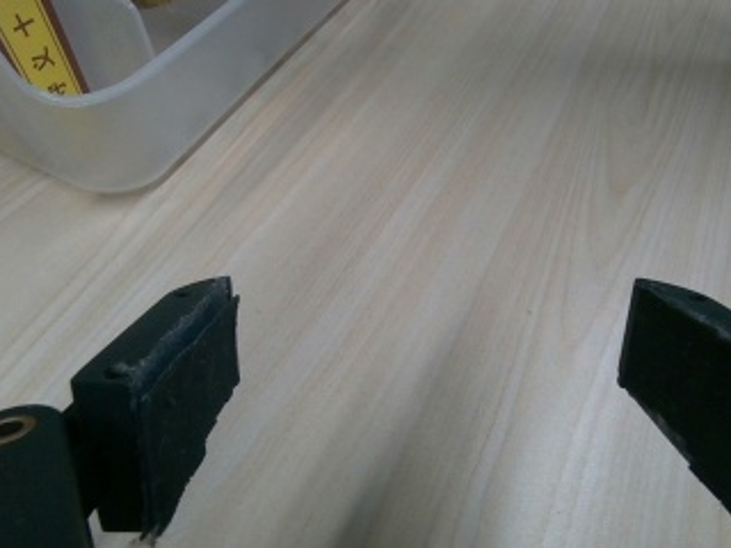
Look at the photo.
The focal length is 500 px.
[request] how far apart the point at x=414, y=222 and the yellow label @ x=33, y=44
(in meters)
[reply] They're about 0.134 meters apart.
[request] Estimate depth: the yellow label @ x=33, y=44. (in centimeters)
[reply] I'd say 15.0 centimeters.
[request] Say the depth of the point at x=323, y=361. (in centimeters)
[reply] 15.8 centimeters or so.
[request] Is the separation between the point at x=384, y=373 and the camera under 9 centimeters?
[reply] No.
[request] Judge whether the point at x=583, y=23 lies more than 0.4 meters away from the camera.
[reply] No.
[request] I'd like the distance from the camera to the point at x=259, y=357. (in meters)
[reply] I'd say 0.157 meters.
